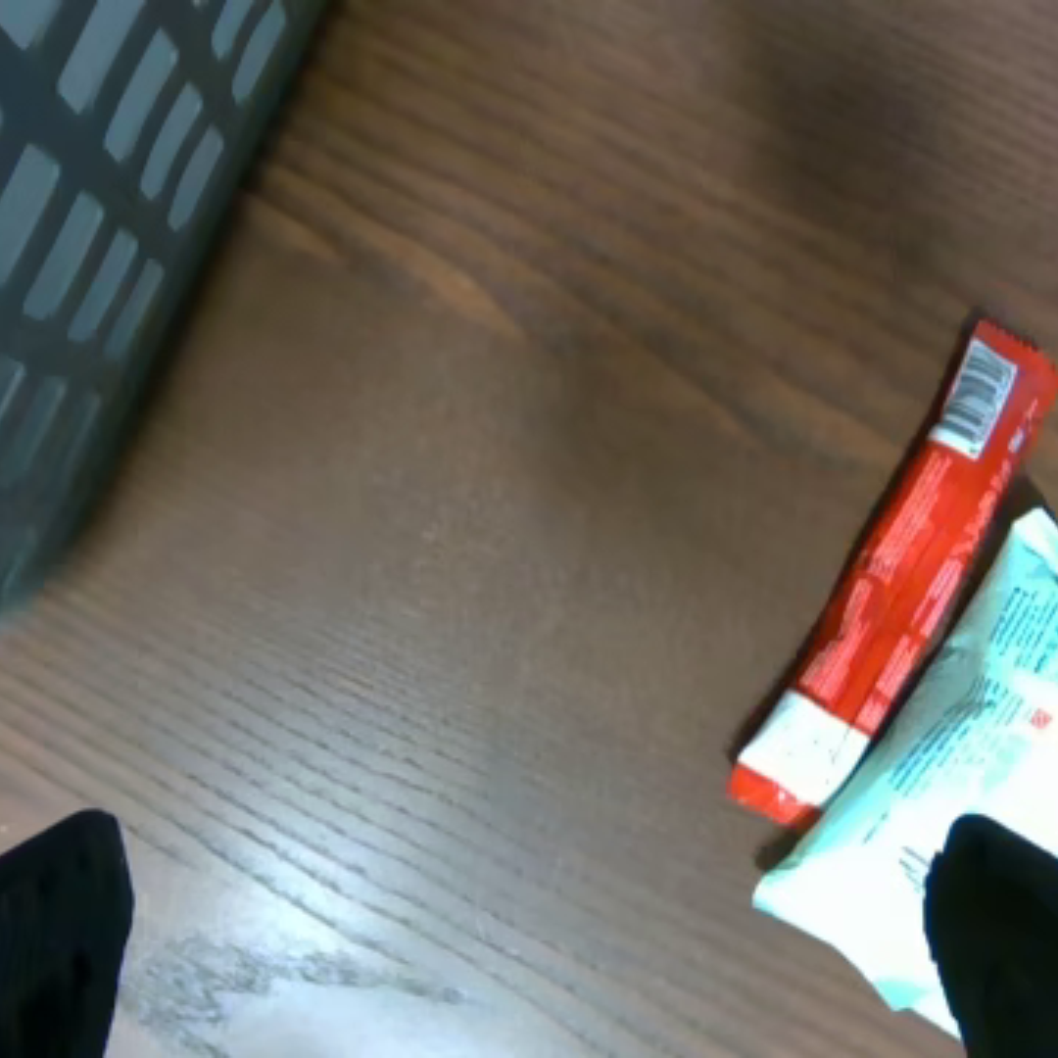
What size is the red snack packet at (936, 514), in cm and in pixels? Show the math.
Real size: about 15.5 cm
Endpoints: (770, 816), (1030, 345)
Apparent size = sqrt((1030 - 770)^2 + (816 - 345)^2) = 538 px
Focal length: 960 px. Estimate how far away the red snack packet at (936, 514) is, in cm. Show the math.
Depth = focal length * real size / apparent size = 960 * 15.5 / 538 = 27.7 cm
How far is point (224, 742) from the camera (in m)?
0.280
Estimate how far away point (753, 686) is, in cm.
27.8
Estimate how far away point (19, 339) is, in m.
0.187
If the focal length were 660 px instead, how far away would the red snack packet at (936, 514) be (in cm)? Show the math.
Depth = focal length * real size / apparent size = 660 * 15.5 / 538 = 19.0 cm
